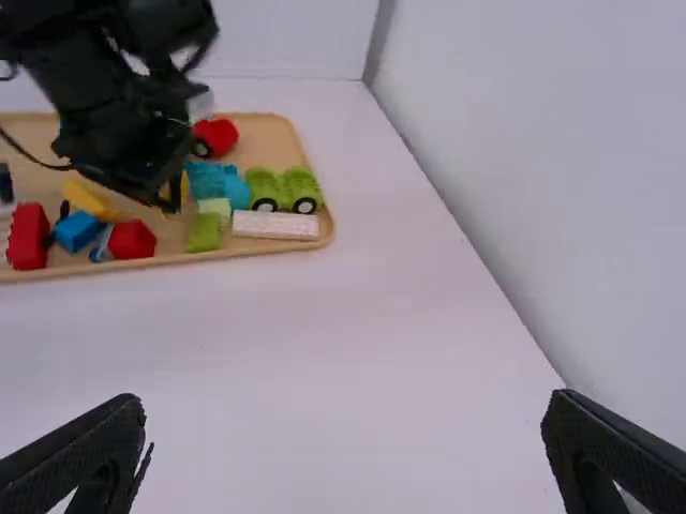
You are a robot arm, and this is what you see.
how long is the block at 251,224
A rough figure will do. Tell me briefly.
I'd guess 0.10 m.

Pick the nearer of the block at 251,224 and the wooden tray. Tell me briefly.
The block is nearer.

